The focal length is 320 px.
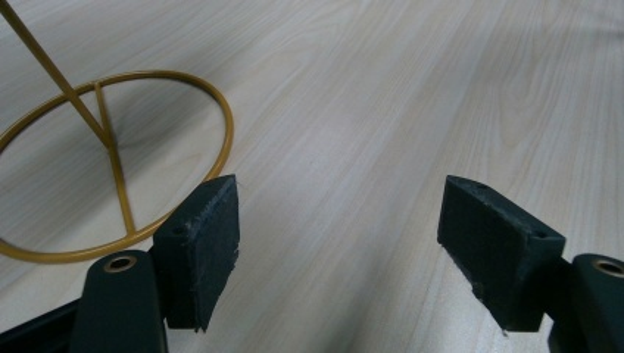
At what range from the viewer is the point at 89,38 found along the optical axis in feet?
0.970

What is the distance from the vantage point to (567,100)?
0.222 m

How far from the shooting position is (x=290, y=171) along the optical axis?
0.193 m

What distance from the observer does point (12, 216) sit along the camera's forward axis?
180 millimetres

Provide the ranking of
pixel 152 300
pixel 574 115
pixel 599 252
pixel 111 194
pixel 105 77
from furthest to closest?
pixel 105 77 > pixel 574 115 > pixel 111 194 > pixel 599 252 > pixel 152 300

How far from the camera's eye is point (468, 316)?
141 millimetres

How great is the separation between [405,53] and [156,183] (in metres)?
0.213

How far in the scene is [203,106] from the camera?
231 millimetres

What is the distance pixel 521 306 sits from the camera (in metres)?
0.071

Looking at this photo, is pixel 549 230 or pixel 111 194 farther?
pixel 111 194

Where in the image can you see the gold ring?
(111,147)

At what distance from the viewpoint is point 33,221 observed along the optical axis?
7.00 inches

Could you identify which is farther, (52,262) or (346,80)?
(346,80)

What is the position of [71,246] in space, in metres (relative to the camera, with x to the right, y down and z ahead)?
(-0.128, 0.037, 0.168)

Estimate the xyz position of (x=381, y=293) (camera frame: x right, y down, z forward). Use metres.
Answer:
(0.032, 0.054, 0.148)

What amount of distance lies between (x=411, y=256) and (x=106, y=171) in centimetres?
18.6

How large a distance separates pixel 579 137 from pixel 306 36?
0.218 meters

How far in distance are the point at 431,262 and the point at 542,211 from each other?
0.071 m
